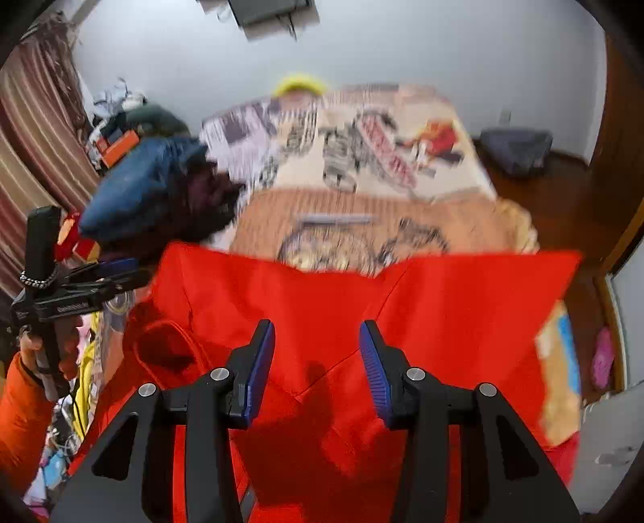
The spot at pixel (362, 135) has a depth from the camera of 49.8 cm.
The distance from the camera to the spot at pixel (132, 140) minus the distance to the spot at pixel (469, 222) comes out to 82.1 cm.
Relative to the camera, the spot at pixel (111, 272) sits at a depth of 17.1 cm.
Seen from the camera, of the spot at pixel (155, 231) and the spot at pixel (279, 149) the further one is the spot at pixel (279, 149).
